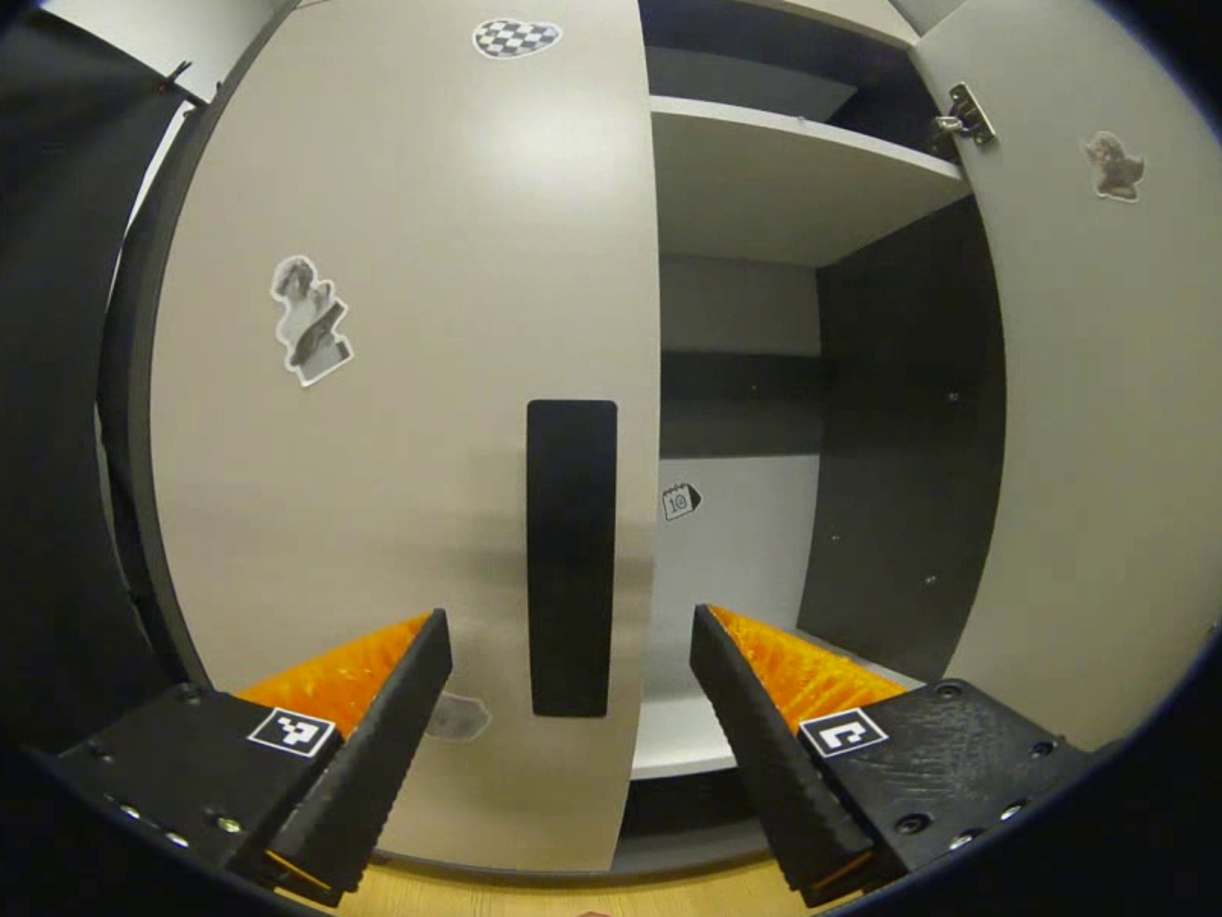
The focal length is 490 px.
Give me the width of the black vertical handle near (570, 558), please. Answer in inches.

1.2in

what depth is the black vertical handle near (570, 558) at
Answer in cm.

15.5cm

